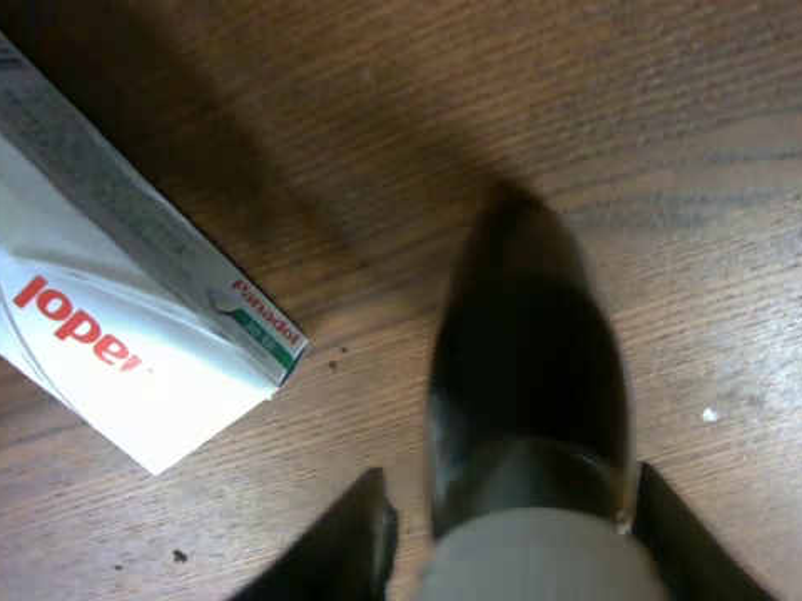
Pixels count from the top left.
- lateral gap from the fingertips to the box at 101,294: 9 cm to the left
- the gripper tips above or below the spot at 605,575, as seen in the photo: above
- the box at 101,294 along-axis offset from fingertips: 4 cm
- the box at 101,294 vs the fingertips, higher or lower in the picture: higher
